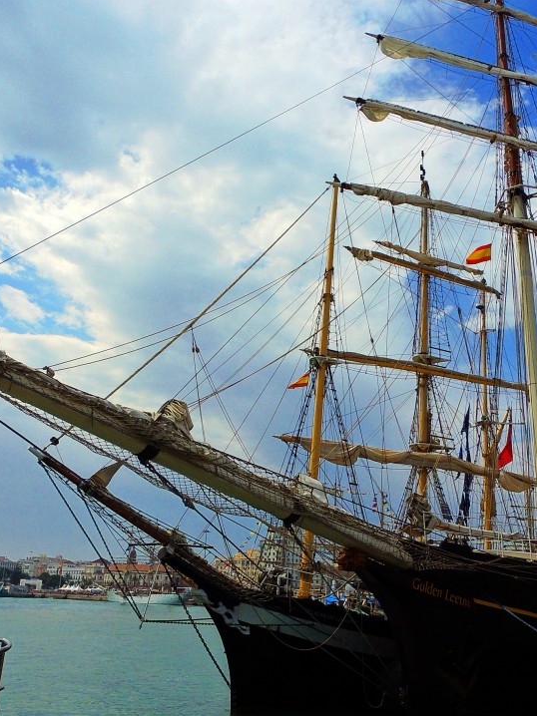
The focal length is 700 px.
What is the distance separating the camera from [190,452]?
40.7ft

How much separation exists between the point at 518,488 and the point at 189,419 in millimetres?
25269

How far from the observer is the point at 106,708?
21878 mm

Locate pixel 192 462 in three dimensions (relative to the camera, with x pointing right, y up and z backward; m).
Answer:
(-1.35, -1.85, -12.54)

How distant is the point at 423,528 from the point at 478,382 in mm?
19703

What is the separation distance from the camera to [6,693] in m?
24.7

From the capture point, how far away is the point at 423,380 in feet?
112

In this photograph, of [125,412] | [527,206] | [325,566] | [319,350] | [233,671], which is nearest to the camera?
[125,412]

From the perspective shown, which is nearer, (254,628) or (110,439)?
(110,439)

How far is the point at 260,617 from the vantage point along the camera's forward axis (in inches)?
751

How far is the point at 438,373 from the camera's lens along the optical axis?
3210 cm

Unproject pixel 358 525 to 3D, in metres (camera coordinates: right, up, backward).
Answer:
(1.74, -3.20, -13.52)

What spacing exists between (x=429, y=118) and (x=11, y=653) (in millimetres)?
35861

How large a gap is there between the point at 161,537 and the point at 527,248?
48.2 feet

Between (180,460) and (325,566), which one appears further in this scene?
(325,566)

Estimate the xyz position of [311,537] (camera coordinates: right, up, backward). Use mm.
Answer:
(1492, -6100, -24132)

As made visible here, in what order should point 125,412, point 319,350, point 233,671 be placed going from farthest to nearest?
1. point 319,350
2. point 233,671
3. point 125,412

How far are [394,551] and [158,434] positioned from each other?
5.23 meters

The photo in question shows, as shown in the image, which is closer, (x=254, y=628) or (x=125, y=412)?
(x=125, y=412)

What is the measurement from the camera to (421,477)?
110 feet

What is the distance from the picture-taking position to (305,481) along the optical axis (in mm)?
13893

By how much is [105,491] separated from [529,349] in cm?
1298

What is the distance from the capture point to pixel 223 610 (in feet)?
62.8
